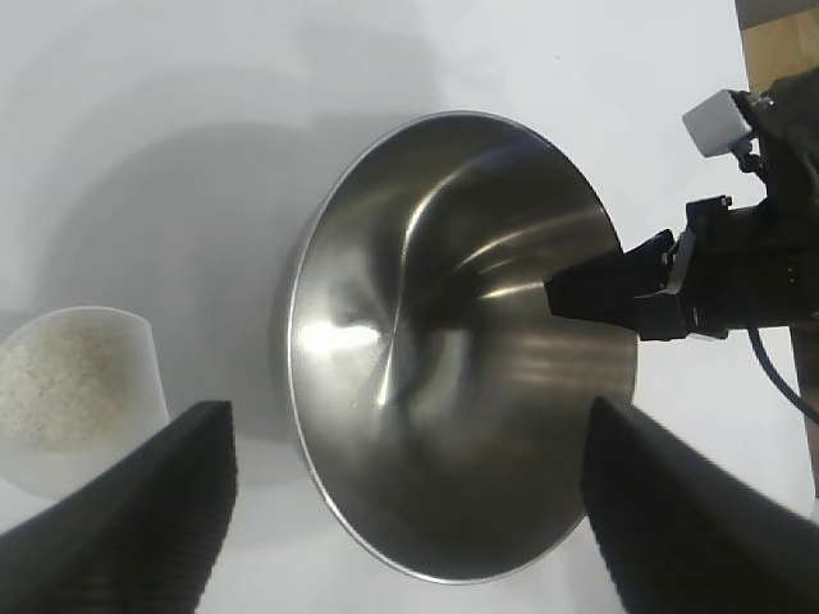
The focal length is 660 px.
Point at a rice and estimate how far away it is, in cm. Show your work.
Position in the image: (64, 370)
Opposite edges: (64, 317), (64, 450)
Size in the image = 450 - 317 = 133 px
Real size ≈ 6.4 cm
Depth = focal length · real size / size in the image = 660 · 6.4 / 133 = 31.8 cm
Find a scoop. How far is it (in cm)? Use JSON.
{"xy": [53, 454], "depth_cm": 31.7}
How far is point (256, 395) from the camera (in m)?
0.377
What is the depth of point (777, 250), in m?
0.291
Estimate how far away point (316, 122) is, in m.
0.403
